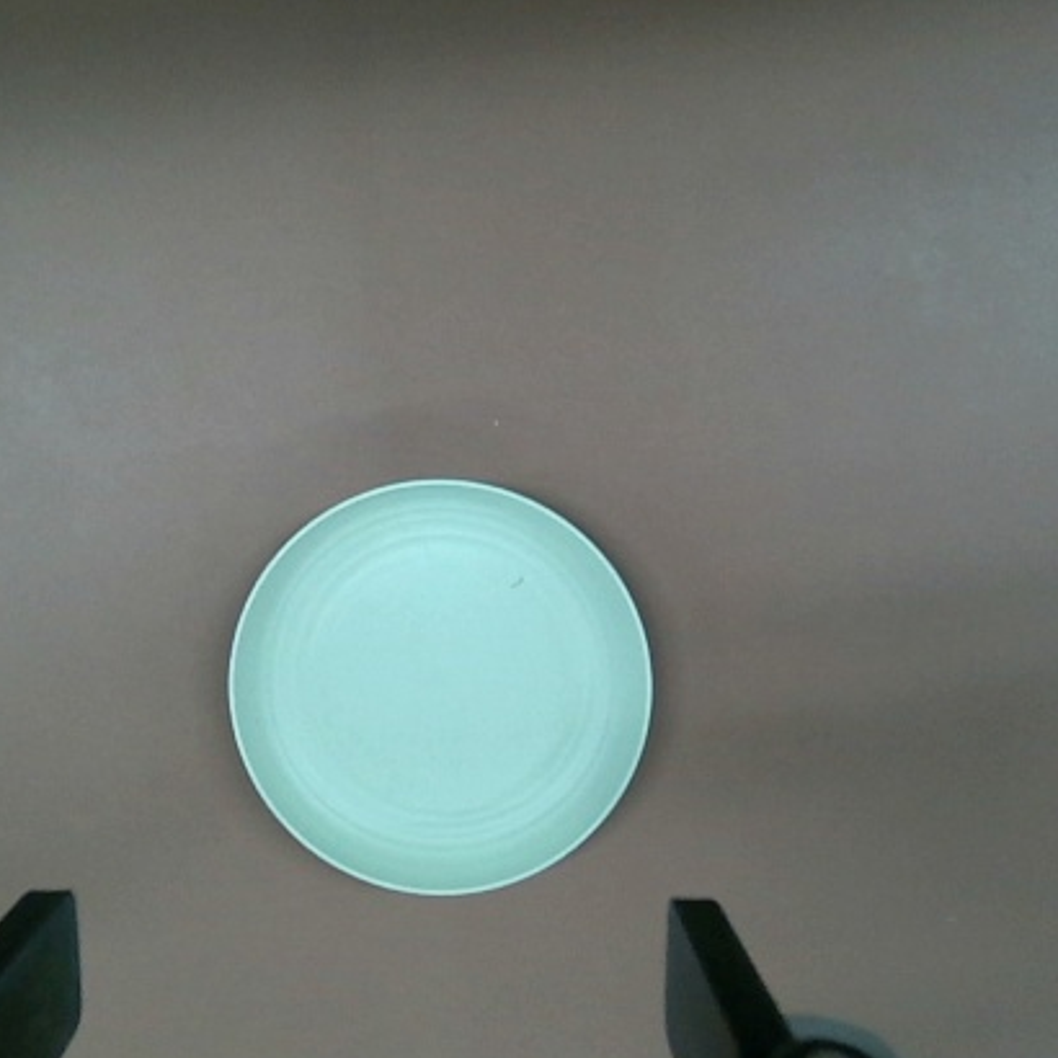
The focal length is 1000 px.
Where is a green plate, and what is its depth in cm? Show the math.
Position in the image: (445, 677)
Edges: (230, 687), (651, 687)
Size in the image = 651 - 230 = 421 px
True size ≈ 23.0 cm
Depth = focal length · true size / size in the image = 1000 · 23.0 / 421 = 54.6 cm
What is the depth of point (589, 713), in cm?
55.3
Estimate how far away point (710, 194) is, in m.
0.533
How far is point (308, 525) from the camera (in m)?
0.540
